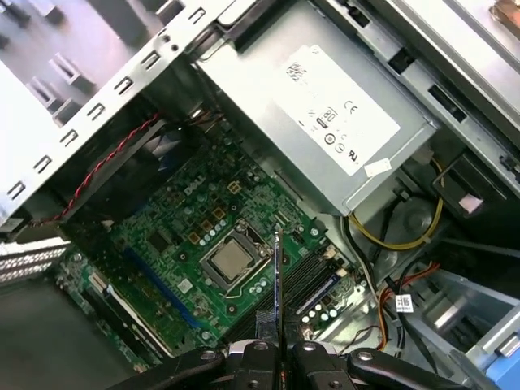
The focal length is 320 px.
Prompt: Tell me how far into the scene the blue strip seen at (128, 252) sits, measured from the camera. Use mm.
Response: Roughly 334 mm.

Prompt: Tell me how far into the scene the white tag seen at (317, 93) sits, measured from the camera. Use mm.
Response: Roughly 196 mm.

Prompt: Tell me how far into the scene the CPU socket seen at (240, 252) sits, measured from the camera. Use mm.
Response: Roughly 332 mm.

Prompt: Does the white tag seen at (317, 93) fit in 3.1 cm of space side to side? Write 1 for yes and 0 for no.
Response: 0

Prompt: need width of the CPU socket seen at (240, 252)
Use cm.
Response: Roughly 4.6 cm.

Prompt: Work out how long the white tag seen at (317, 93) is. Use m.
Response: Roughly 0.077 m.

